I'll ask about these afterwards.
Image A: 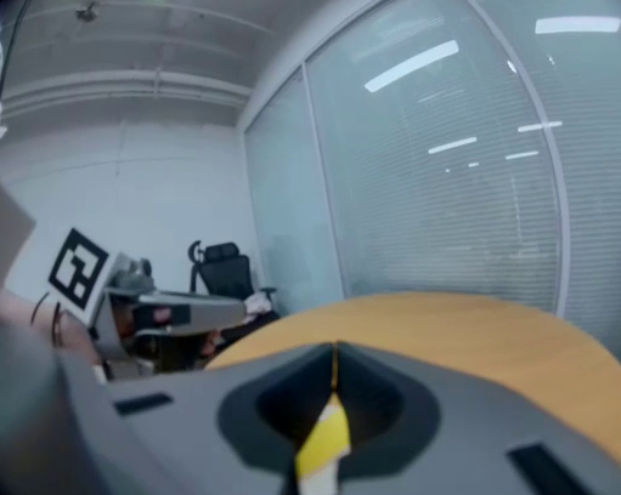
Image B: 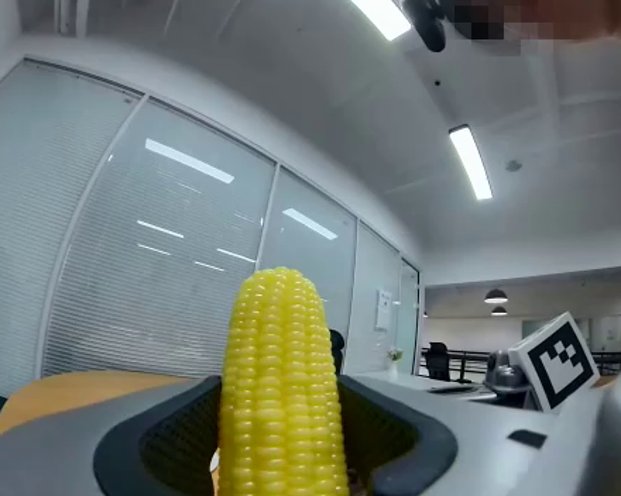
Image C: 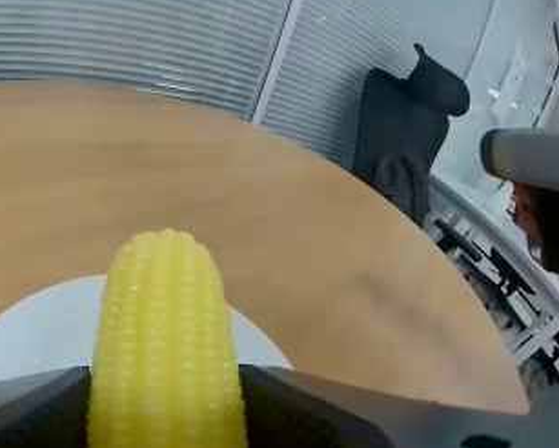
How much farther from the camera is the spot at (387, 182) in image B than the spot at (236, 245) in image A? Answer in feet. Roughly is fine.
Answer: 4
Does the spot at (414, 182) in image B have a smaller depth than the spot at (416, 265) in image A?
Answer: nope
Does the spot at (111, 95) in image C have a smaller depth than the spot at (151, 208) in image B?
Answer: yep
